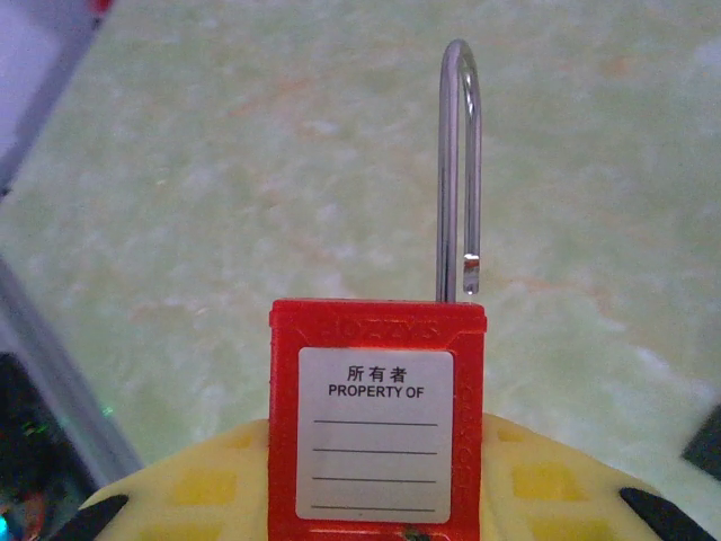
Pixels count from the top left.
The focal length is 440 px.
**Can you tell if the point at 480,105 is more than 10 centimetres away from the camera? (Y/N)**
Y

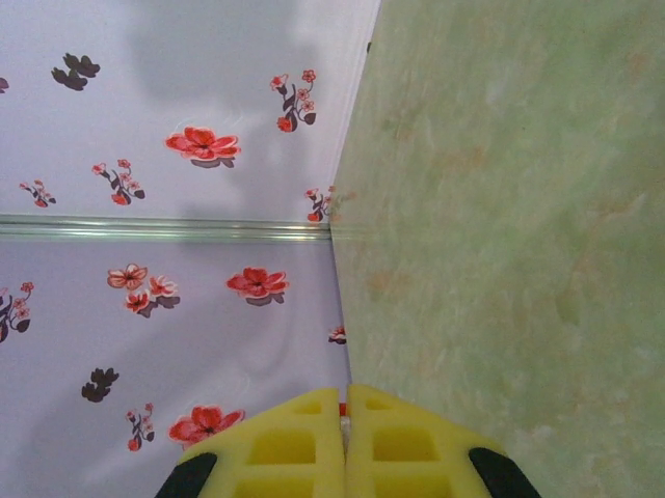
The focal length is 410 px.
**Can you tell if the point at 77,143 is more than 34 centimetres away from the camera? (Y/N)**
Y

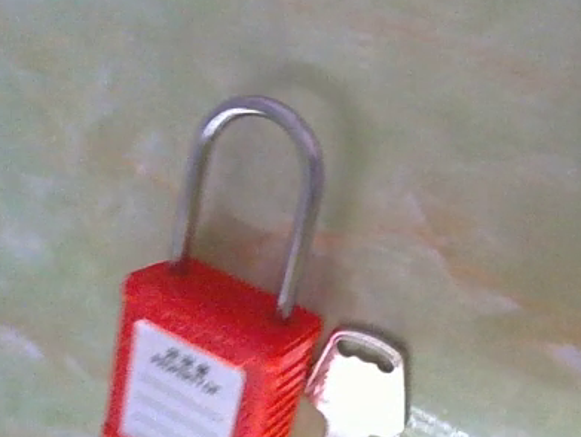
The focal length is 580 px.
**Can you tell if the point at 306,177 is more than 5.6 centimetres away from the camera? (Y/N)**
Y

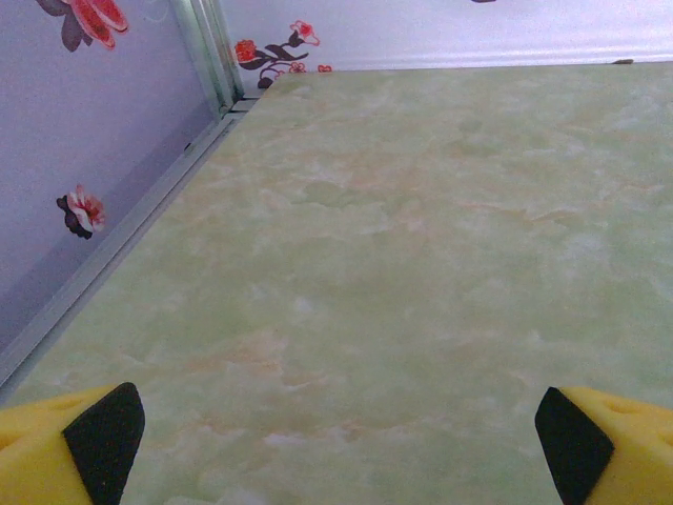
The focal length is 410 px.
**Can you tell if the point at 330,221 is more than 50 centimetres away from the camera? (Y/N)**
N

